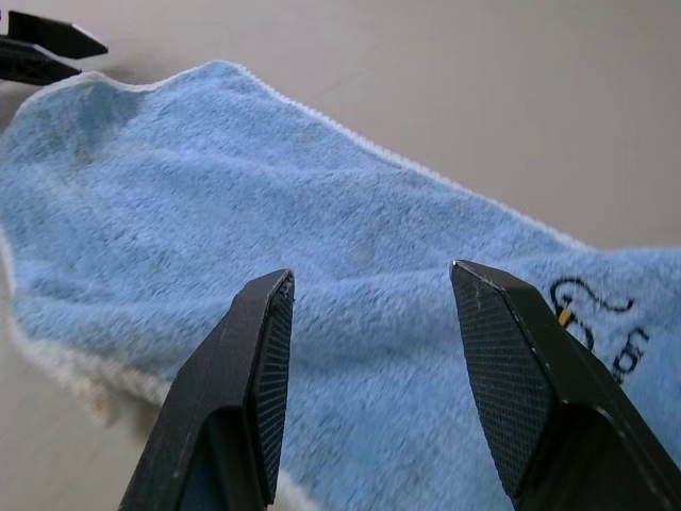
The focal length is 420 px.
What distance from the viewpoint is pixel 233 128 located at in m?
0.27

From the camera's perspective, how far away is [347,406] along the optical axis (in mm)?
153

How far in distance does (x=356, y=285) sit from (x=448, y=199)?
0.10m

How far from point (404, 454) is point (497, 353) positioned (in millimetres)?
84

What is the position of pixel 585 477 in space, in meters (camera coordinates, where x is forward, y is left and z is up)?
(0.060, -0.036, -0.032)

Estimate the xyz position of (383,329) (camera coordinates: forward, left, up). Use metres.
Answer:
(0.155, -0.018, -0.028)

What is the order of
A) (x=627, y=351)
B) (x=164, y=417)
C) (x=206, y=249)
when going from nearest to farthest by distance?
1. (x=164, y=417)
2. (x=627, y=351)
3. (x=206, y=249)

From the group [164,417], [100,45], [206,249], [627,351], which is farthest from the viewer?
[100,45]

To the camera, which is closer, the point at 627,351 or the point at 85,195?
the point at 627,351

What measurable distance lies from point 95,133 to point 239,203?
11.6 centimetres

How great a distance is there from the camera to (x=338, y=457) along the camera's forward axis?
145 mm

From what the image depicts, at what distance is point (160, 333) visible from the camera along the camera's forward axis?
0.15 meters

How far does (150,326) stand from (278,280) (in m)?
0.09

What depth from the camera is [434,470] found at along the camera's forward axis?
0.460 ft

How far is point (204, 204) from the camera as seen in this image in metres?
0.23

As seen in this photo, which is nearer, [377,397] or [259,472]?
[259,472]

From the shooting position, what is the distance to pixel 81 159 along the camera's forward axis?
249 mm

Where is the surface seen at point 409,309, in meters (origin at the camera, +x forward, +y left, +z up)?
(0.156, -0.027, -0.020)

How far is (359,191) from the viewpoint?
22.7 centimetres

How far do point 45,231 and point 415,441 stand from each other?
8.04 inches

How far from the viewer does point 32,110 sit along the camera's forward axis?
0.825 feet

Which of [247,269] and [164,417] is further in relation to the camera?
[247,269]

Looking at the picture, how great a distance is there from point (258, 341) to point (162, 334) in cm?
9.5
